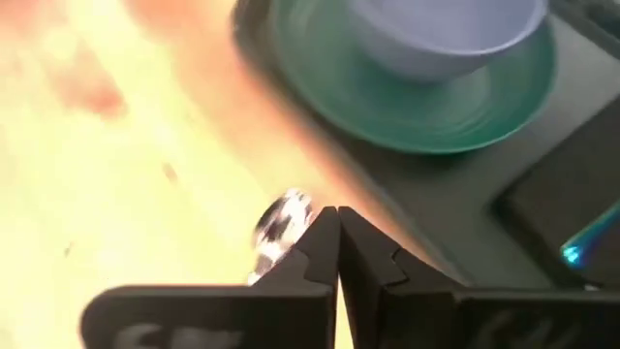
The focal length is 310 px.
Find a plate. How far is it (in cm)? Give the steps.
Location: (447, 117)
Endpoints: (280, 65), (547, 95)
Size in pixels = √((547 - 280)² + (95 - 65)²) = 269 px
True size ≈ 22.3 cm
Depth = focal length × true size / size in pixels = 310 × 22.3 / 269 = 25.7 cm
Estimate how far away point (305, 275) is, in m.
0.06
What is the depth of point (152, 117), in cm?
26.5
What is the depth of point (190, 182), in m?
0.25
